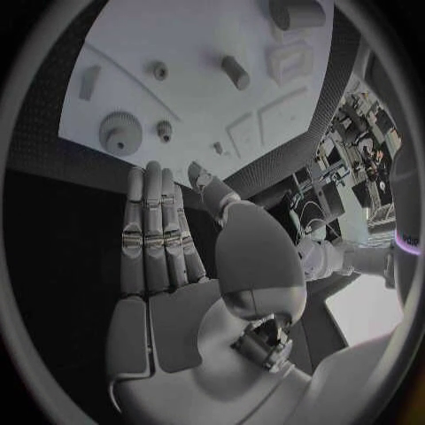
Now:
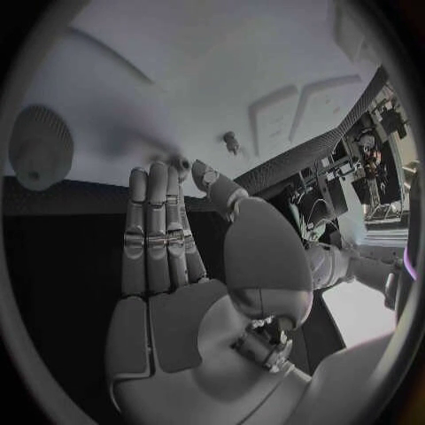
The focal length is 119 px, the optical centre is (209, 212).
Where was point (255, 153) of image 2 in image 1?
[238, 156]
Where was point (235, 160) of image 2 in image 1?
[225, 161]
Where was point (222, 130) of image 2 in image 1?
[212, 141]
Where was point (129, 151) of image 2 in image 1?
[163, 151]
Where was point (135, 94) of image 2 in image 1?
[172, 125]
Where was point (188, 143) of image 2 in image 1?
[194, 149]
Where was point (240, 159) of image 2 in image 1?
[228, 160]
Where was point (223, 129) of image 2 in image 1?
[212, 141]
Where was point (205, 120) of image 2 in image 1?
[203, 137]
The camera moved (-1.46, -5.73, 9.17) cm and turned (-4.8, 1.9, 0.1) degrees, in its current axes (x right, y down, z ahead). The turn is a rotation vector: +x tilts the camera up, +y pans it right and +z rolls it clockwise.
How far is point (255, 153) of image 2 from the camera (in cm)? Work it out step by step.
Same point in image 1: (238, 156)
Lens distortion: too large to triangulate
Depth by eye ≈ 19.1 cm
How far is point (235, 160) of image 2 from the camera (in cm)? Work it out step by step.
Same point in image 1: (225, 161)
Lens distortion: too large to triangulate
Depth by eye ≈ 19.3 cm
